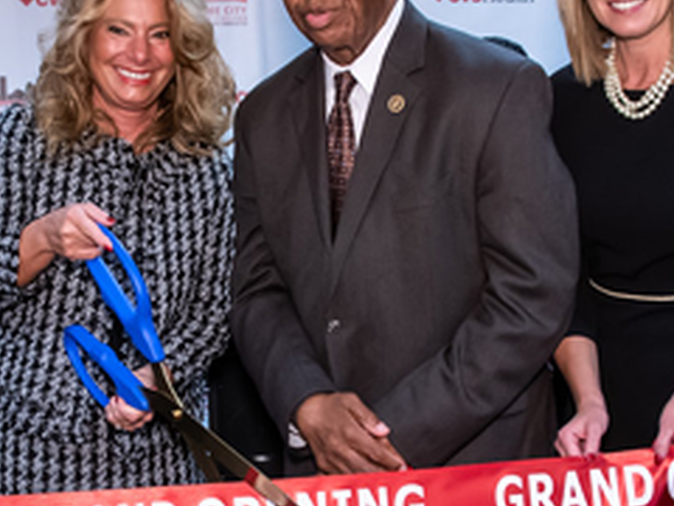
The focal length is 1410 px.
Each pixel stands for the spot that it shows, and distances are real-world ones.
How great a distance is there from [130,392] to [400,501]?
0.44m

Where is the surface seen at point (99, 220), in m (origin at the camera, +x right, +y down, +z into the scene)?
(-0.37, -0.05, 2.20)

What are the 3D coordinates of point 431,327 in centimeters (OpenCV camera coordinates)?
(15, 12, 232)

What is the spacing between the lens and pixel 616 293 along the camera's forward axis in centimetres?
243

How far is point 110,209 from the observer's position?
7.94ft

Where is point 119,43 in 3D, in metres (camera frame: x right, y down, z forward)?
(-0.37, -0.36, 2.41)

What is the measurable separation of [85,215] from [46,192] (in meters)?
0.27

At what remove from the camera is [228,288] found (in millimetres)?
2512

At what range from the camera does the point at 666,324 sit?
2.38 m

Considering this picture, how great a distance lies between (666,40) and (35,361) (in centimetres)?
120

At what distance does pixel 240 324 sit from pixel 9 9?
3.74m

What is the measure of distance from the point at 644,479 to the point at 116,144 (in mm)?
1049

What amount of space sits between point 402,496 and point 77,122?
884 mm

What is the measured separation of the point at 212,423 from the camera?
4.04 metres

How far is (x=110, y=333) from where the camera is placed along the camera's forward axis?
2.43 meters

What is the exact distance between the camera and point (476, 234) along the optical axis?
2.32 meters

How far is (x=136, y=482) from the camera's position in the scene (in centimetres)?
244

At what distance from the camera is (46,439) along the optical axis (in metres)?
2.41
